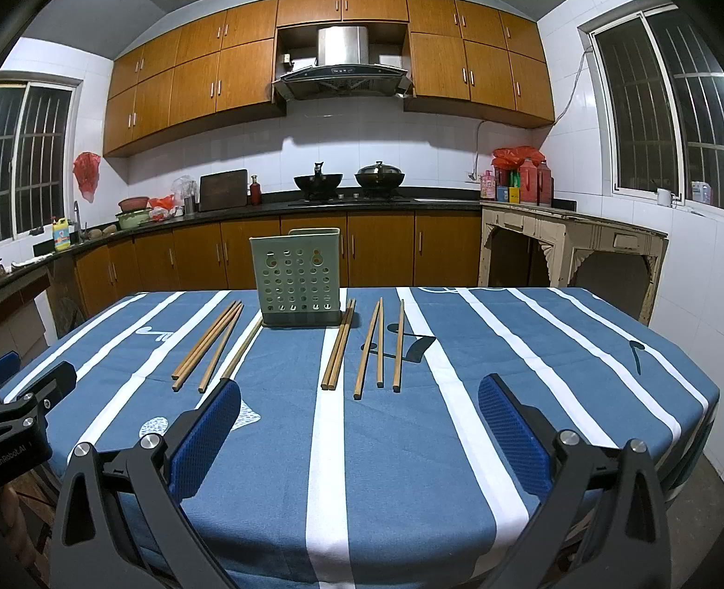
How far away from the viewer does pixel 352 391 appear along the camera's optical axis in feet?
0.97

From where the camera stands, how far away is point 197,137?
1817 millimetres

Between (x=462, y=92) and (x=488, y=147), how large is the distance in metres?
0.59

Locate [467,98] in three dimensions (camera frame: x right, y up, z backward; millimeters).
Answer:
(693, 1281, -1469)

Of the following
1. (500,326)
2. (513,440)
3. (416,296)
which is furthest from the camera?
(416,296)

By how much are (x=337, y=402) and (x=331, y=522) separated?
134mm

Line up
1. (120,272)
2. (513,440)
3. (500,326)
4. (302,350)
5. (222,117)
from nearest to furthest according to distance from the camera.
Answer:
(513,440)
(302,350)
(500,326)
(120,272)
(222,117)

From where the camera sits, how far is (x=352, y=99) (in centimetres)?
178.9

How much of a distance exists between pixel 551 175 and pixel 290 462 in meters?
2.38

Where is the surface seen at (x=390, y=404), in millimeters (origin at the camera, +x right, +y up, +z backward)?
(29, -110, -274)

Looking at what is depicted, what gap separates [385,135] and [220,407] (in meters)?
2.18

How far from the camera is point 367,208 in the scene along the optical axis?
153.1cm

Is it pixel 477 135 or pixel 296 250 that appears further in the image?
pixel 477 135

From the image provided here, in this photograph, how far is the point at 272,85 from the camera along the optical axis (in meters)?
1.42

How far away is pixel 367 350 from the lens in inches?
14.48

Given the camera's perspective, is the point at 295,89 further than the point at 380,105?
No

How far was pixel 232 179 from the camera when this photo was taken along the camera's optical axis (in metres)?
1.92

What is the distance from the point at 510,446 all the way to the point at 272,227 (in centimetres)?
162.9

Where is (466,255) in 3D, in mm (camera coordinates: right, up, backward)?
(621, 234, -1623)

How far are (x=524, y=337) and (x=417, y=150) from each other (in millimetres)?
1917

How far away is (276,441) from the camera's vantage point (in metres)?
0.22

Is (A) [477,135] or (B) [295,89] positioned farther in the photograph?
(A) [477,135]

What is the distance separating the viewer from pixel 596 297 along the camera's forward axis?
1.785 feet
